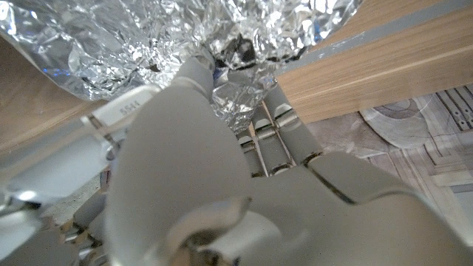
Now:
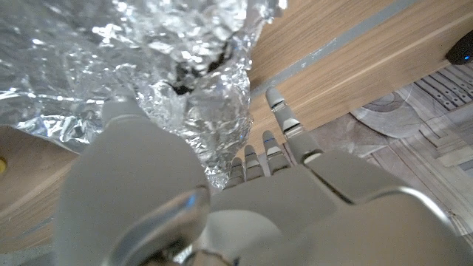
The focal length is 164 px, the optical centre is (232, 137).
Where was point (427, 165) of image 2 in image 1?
[419, 180]
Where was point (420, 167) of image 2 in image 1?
[412, 181]
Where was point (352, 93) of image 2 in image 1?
[366, 93]
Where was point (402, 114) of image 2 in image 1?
[412, 124]
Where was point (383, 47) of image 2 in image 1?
[416, 51]
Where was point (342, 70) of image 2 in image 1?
[362, 68]
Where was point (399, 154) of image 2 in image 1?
[395, 164]
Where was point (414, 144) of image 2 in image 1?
[413, 157]
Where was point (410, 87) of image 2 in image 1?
[430, 97]
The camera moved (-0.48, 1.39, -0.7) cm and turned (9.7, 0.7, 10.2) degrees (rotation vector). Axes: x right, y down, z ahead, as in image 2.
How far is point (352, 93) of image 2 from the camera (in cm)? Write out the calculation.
Match in image 1: (366, 93)
Lens distortion: small
With the camera's turn undone = (366, 93) rotated by (-9.7, -0.7, -10.2) degrees = (350, 100)
Shift in y = 100 - 93 = 7 px, too small to triangulate
Depth by eye ≈ 30.3 cm
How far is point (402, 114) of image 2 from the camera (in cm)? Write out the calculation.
Match in image 1: (412, 124)
Lens distortion: small
With the camera's turn undone = (412, 124) rotated by (-9.7, -0.7, -10.2) degrees = (402, 121)
Shift in y = 121 - 114 = 7 px, too small to triangulate
Depth by eye ≈ 34.4 cm
